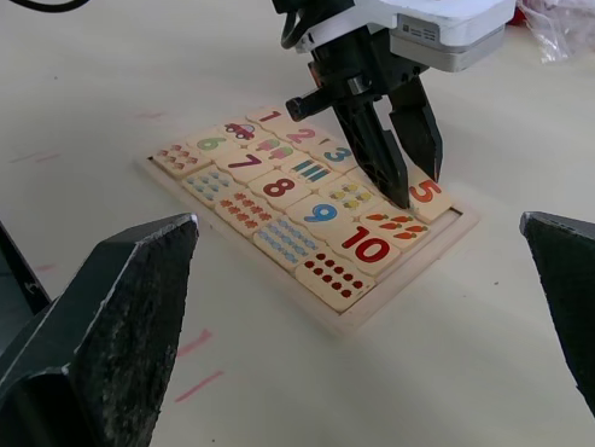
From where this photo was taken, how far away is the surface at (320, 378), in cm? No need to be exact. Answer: I'd say 21 cm.
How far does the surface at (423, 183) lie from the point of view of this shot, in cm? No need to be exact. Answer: 31 cm.
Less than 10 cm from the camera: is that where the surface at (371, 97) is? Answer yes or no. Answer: no
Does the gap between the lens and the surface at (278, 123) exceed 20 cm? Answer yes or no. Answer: yes
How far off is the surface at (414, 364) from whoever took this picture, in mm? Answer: I'd estimate 214 mm.
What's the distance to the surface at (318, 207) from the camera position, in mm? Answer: It's roughly 291 mm from the lens.
